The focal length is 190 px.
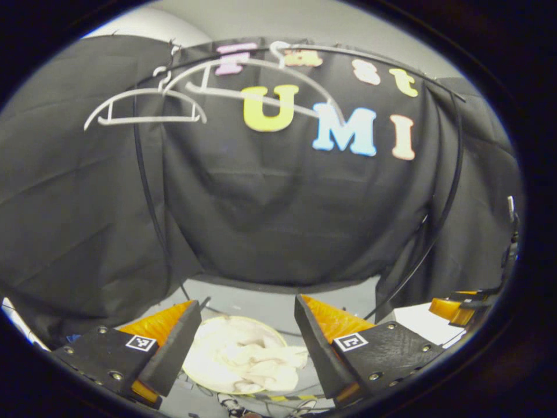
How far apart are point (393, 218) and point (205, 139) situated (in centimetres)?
118.9

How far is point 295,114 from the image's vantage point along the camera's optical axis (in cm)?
83.7

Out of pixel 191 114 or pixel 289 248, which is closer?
pixel 191 114

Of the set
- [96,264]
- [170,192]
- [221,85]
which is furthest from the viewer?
[170,192]

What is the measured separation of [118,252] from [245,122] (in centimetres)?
103.3

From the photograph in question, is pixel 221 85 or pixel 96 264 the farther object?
pixel 221 85

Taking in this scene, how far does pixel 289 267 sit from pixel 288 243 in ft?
0.756

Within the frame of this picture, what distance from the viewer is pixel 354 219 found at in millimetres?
1006

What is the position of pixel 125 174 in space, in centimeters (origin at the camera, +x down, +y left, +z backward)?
(-20.7, 75.5, -68.2)

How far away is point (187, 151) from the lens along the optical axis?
2.984ft

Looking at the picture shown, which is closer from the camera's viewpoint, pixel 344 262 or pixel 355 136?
pixel 355 136

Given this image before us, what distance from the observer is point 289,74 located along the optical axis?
75.7cm

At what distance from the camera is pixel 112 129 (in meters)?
0.542

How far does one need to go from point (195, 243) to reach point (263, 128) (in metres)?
0.950

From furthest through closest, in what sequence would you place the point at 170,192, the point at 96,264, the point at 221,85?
the point at 170,192 > the point at 221,85 > the point at 96,264

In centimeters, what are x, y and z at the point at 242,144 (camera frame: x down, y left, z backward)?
(-38.3, 17.6, -90.6)

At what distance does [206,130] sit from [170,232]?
760 millimetres

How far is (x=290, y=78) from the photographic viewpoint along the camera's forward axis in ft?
2.517

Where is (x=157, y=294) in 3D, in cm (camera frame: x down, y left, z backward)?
(65.6, 77.8, -91.8)

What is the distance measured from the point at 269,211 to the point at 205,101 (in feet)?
2.646

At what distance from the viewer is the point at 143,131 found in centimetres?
74.1

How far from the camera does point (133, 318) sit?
713 millimetres

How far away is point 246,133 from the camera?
0.884 metres
